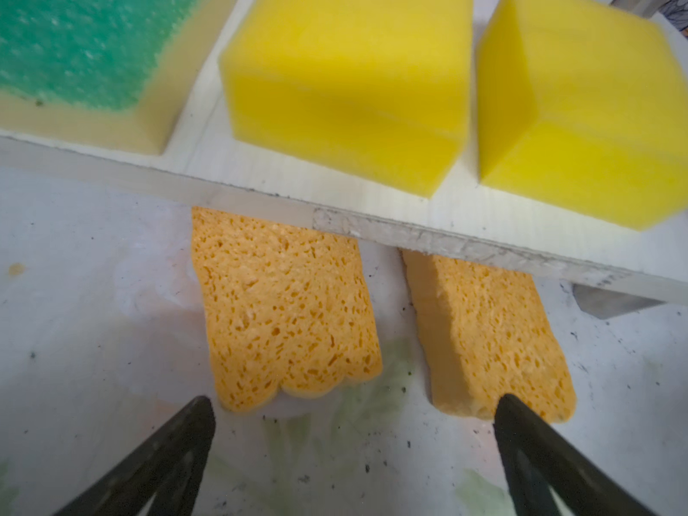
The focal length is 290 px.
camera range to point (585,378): 15 cm.
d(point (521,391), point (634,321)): 12 cm.
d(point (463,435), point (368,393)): 5 cm.
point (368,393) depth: 13 cm.
